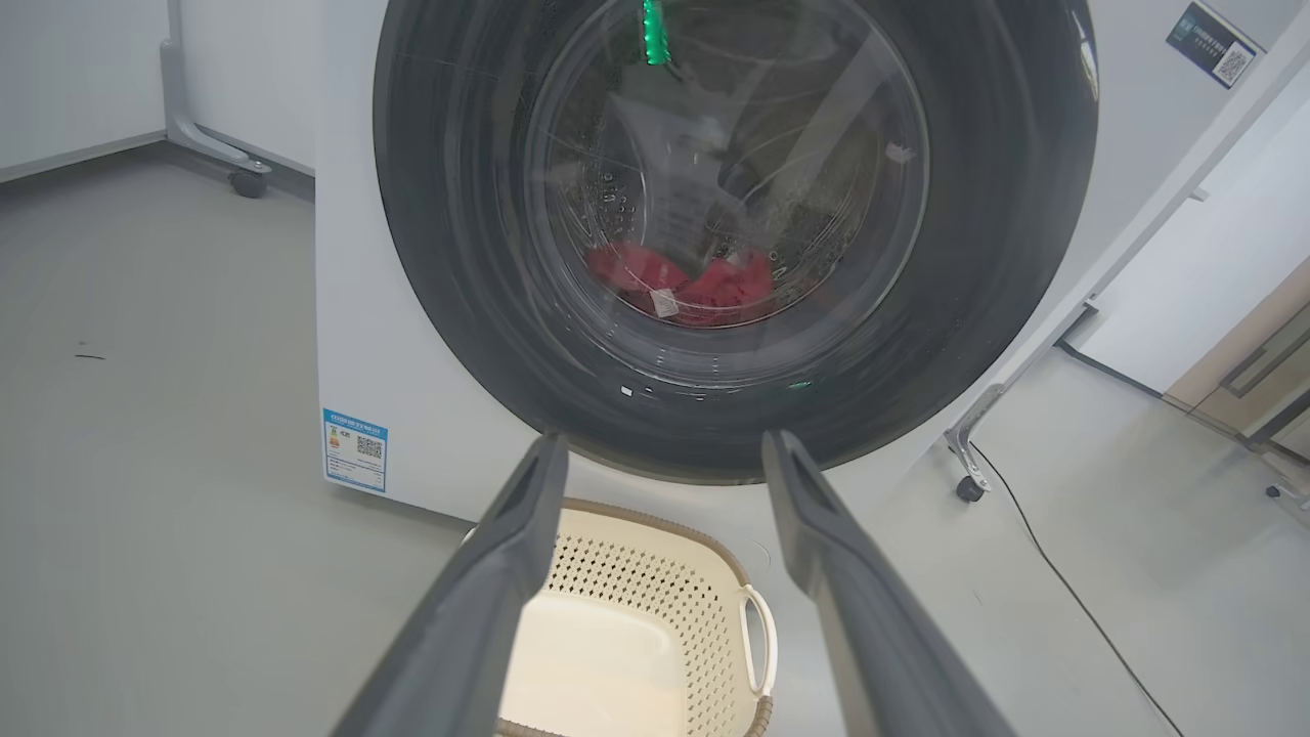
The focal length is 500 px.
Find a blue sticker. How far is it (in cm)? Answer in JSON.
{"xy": [352, 436], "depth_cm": 47.4}
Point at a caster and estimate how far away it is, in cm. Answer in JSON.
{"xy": [248, 180], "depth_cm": 86.8}
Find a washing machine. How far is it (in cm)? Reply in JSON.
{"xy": [711, 221], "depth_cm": 42.7}
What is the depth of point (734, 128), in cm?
37.5
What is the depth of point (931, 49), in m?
0.282
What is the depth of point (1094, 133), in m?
0.246
